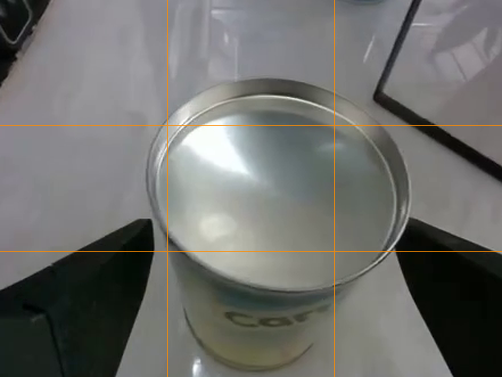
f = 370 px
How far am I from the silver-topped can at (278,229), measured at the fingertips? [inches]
0.4
